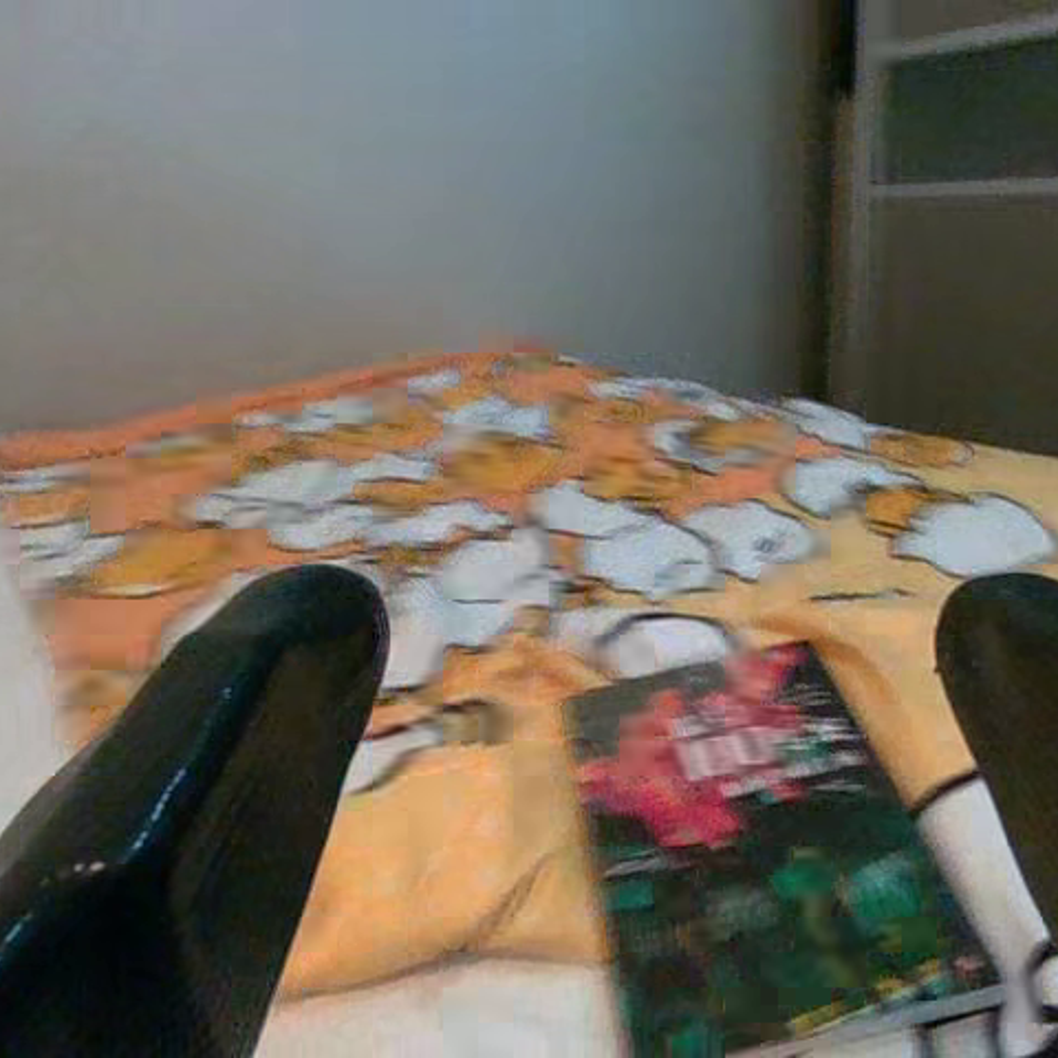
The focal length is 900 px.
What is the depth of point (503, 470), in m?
0.905
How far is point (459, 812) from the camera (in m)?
0.410
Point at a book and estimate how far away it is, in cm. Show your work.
Location: (759, 849)
Endpoints: (599, 890), (903, 807)
Size in the image = sqrt((903 - 599)^2 + (890 - 807)^2) = 315 px
True size ≈ 13.6 cm
Distance from the camera = focal length * true size / size in the image = 900 * 13.6 / 315 = 38.9 cm
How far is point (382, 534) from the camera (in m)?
0.779
